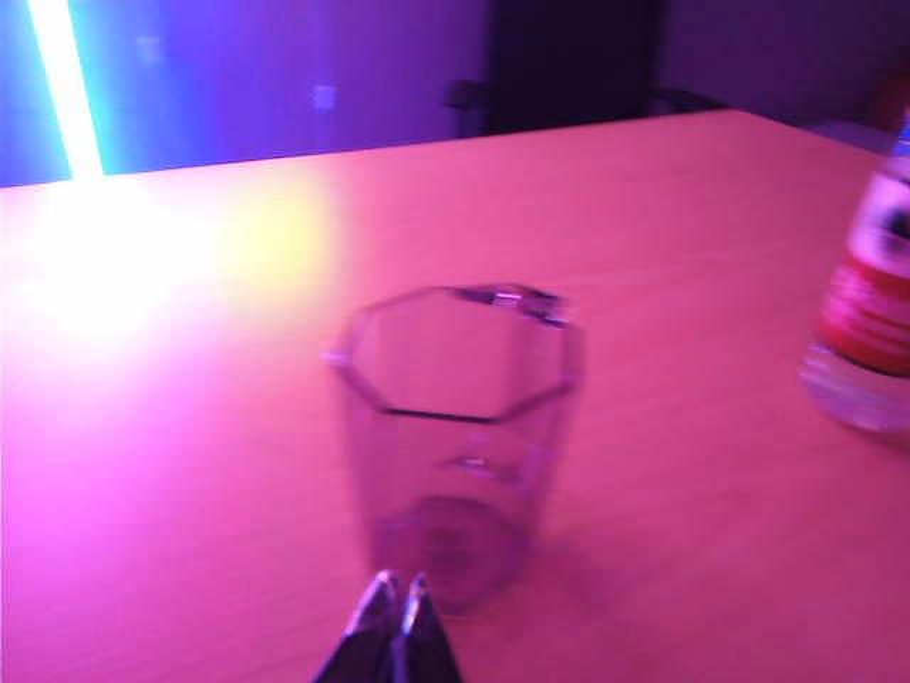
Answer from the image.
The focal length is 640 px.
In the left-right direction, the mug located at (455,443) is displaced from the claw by five millimetres right.
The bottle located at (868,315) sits three hundred eighteen millimetres from the camera.
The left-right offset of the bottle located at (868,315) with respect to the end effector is two hundred four millimetres right.
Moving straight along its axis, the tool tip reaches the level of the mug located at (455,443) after eighty-five millimetres.
